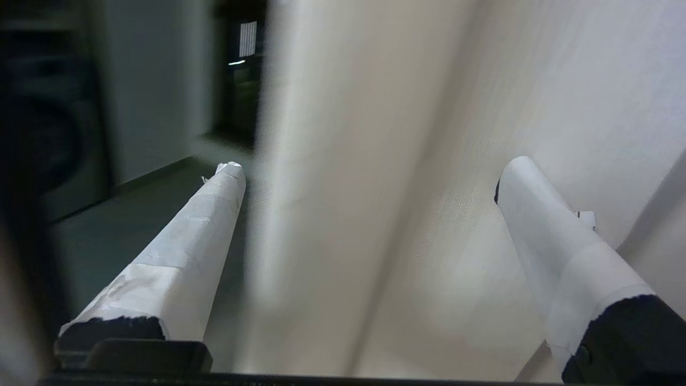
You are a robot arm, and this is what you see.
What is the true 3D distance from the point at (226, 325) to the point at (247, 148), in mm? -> roughly 1296 millimetres
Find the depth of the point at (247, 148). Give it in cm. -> roughly 241.7 centimetres
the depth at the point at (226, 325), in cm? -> roughly 150.1 centimetres
